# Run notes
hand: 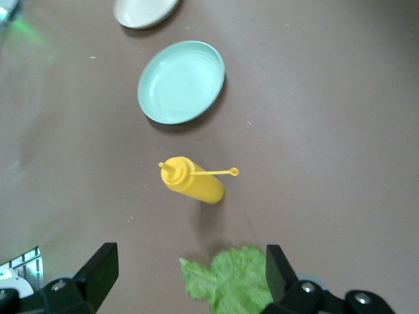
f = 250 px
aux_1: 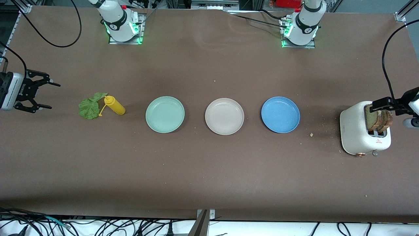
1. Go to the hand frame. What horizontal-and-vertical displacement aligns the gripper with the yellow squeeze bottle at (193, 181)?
left 1.1 centimeters / up 0.7 centimeters
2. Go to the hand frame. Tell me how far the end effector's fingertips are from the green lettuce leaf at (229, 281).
about 27.2 centimeters
